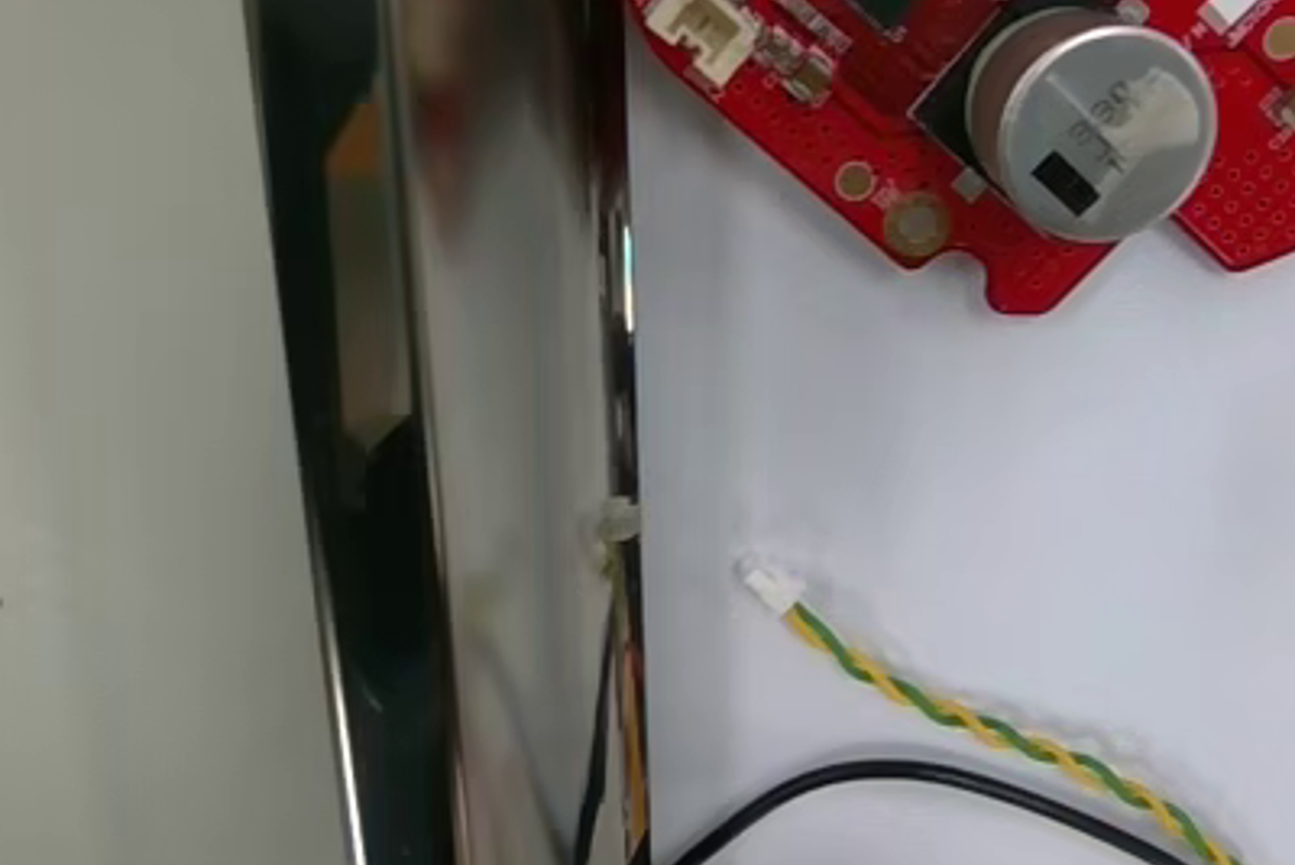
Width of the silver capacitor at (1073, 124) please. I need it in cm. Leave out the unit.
1.9

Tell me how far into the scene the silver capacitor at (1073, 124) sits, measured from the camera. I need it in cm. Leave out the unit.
9.2

